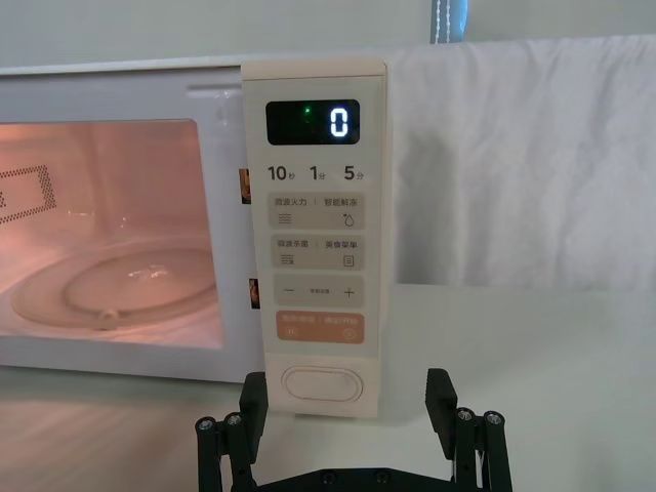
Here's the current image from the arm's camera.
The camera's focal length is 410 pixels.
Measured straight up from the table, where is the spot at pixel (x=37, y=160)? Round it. 17 cm.
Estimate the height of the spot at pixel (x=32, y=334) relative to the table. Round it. 5 cm.
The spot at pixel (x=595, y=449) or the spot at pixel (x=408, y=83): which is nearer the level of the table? The spot at pixel (x=595, y=449).
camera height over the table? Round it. 23 cm.
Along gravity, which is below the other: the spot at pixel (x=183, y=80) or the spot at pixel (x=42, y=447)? The spot at pixel (x=42, y=447).
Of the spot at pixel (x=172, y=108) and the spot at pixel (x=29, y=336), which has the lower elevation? The spot at pixel (x=29, y=336).
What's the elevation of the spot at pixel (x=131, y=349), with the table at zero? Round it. 4 cm.
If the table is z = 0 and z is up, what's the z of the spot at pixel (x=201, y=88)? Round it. 24 cm.
